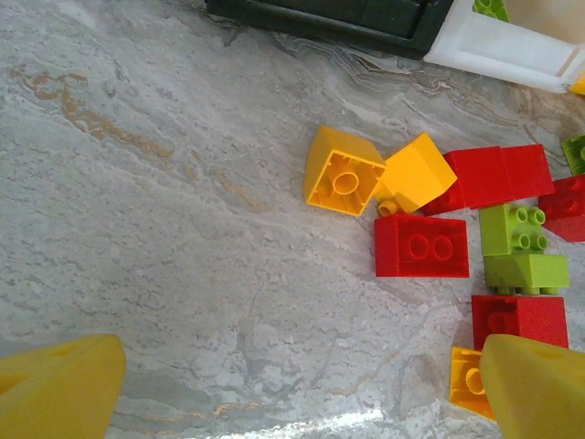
the yellow lego @ (345, 166) breadth: 3.7 cm
nearest pick (the yellow lego @ (345, 166), the green brick @ (510, 228)): the yellow lego
the orange-yellow brick @ (419, 176) real width: 4.0 cm
Euclidean distance the yellow lego @ (345, 166) to the orange-yellow brick @ (419, 176): 4.1 cm
